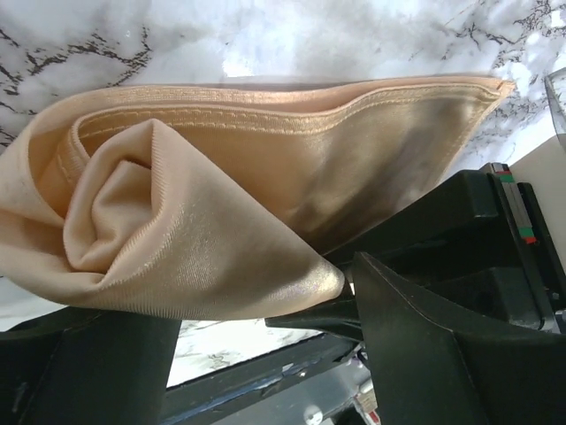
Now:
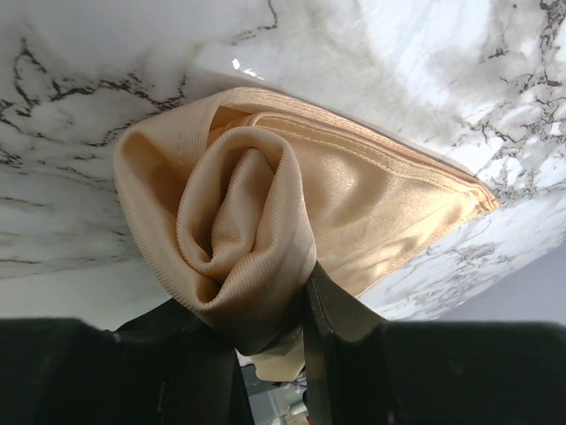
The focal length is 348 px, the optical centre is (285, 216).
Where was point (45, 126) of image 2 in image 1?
[34, 102]
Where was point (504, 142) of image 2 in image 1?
[501, 46]
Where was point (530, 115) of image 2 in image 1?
[521, 7]
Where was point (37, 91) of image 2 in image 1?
[17, 67]
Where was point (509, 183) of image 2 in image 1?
[523, 95]
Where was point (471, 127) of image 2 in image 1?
[457, 34]
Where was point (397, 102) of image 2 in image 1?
[365, 18]
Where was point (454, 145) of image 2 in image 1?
[443, 58]
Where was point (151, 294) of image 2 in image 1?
hidden
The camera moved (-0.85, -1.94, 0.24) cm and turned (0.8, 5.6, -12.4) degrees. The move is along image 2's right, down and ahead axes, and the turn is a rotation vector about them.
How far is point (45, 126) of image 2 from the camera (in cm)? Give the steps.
Match in image 1: (34, 102)
Lens distortion: small
Corrected for the turn = (34, 102) rotated by (-0.8, -5.6, 12.4) degrees = (13, 40)
Shift in y = 40 - 126 = -86 px
Pixels from centre = 40 - 216 = -176 px
Depth = (focal length * move down - pixels from centre * move ahead) / shift = (348 * (-1.94) - (-176) * 0.24) / (-86) = (-675.12 - (-42.24)) / (-86) = -632.88 / (-86) = 7.4 cm
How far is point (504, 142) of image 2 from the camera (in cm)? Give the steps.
Match in image 1: (501, 46)
Lens distortion: small
Corrected for the turn = (501, 46) rotated by (-0.8, -5.6, 12.4) degrees = (484, 105)
Shift in y = 105 - 142 = -37 px
Pixels from centre = 105 - 216 = -111 px
Depth = (focal length * move down - pixels from centre * move ahead) / shift = (348 * (-1.94) - (-111) * 0.24) / (-37) = (-675.12 - (-26.64)) / (-37) = -648.48 / (-37) = 17.5 cm
